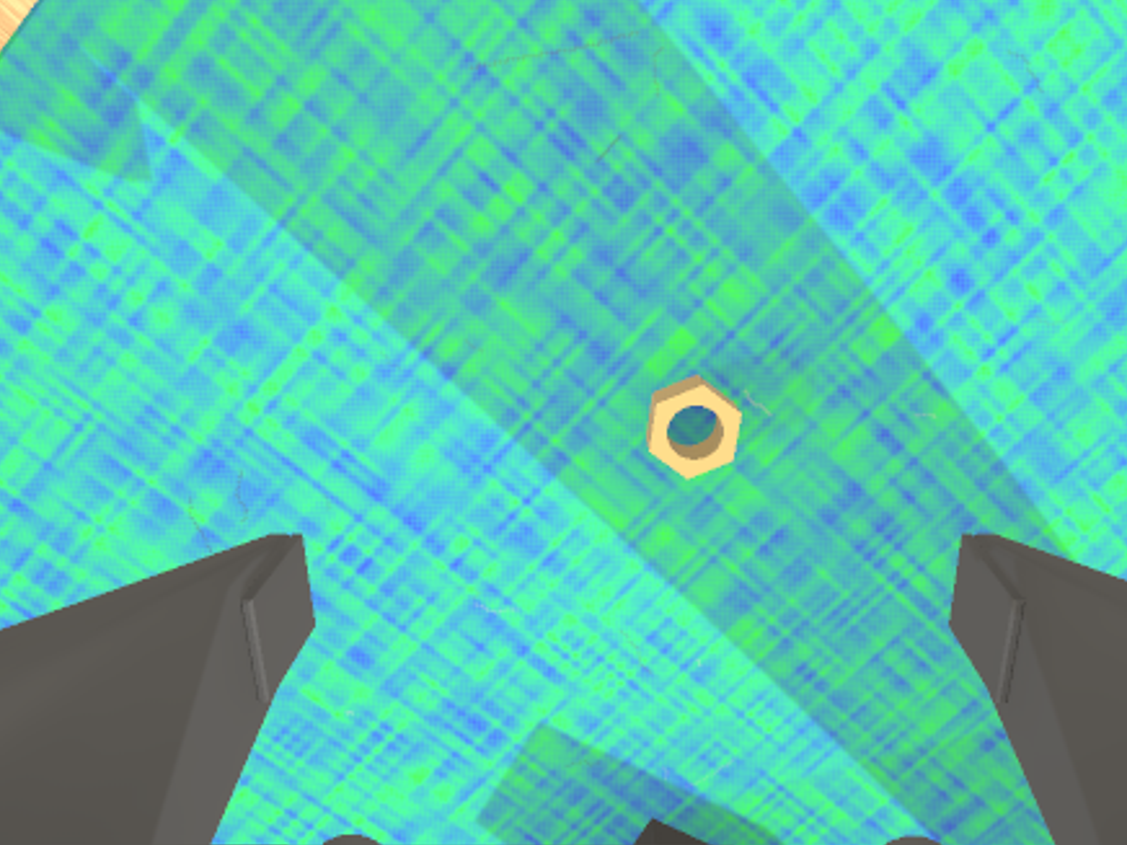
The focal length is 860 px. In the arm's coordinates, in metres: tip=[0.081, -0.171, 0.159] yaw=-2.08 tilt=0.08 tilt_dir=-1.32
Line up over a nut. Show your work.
Nut: pixel (704, 450)
Where the gripper would land: (608, 407)
Error right in the image ≈ 0.021 m
Error up in the image ≈ -0.009 m
Image right, in the arm's axes = (cos(yaw), sin(yaw)) = (cos(-2.08), sin(-2.08)) = (-0.487, -0.873)
Image up, in the arm's axes = (-sin(yaw), cos(yaw)) = (0.873, -0.487)
Move = error right × image right + error up × image up = 0.021 × (-0.487, -0.873) + (-0.009) × (0.873, -0.487) = (-0.018, -0.014) m
Target = tip + move = (0.081, -0.171) + (-0.018, -0.014) = (0.063, -0.185) m
Distance to move = √((-0.018)² + (-0.014)²) = 0.023 m
Already lined up (within 0.02 m)? 0.023 ≥ 0.02, so no
